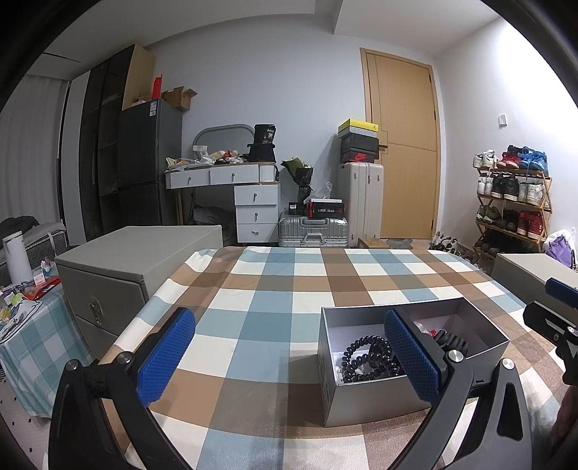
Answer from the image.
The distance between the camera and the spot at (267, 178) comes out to 1.64 meters.
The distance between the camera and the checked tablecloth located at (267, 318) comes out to 0.29 meters.
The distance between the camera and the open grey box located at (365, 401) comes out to 0.12 meters.
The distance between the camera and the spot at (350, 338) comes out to 0.22 meters.
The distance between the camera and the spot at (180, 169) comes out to 1.59 meters.
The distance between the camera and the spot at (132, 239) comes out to 0.50 meters.
